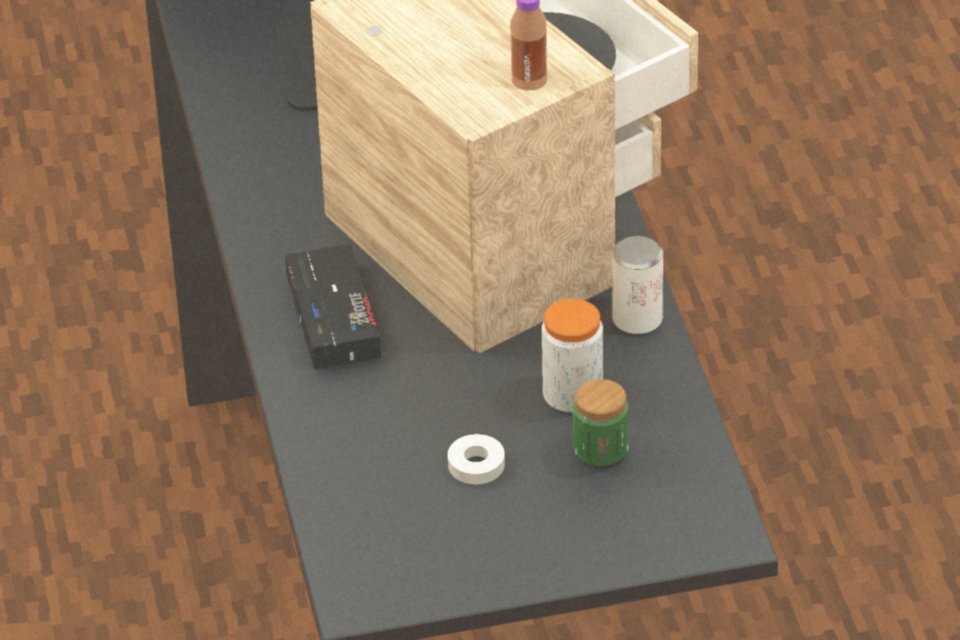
Estimate the camera's range to the jar at (600, 422). (in metres) Just the number.
4.67
Estimate the camera's range to the spot at pixel (668, 252). (in metres) Just the number.
6.40
Estimate the camera's range to the box at (332, 306). (in metres) Just the number.
4.91
Estimate the camera's range to the spot at pixel (865, 15). (in metres) Just the number.
6.89
Estimate the camera's range to the spot at pixel (839, 387). (in metres) Just the number.
6.13
Estimate the camera's range to the spot at pixel (402, 28). (in metres) Just the number.
4.83
I need the actual distance from the box at (332, 306) to the jar at (600, 422), not the on-screen one. (in metres) Just the number.
0.45
Is the spot at pixel (332, 306) more distant from the camera than 9 meters?
No
